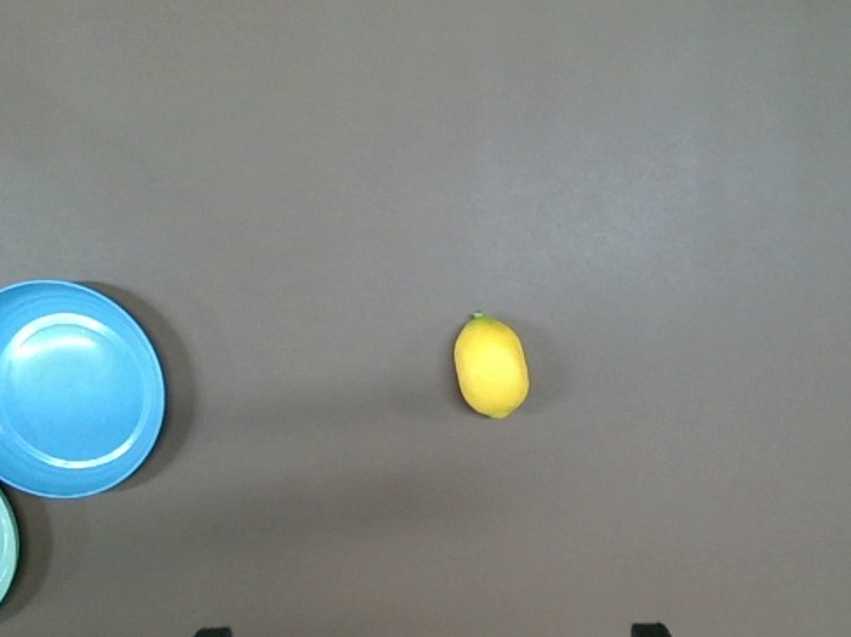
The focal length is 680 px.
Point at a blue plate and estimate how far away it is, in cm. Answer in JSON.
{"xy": [54, 387], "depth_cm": 61.3}
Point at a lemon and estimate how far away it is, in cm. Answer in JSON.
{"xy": [493, 373], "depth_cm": 54.6}
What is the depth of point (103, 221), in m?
0.60
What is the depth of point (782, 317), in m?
0.60
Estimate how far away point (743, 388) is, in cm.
60.9
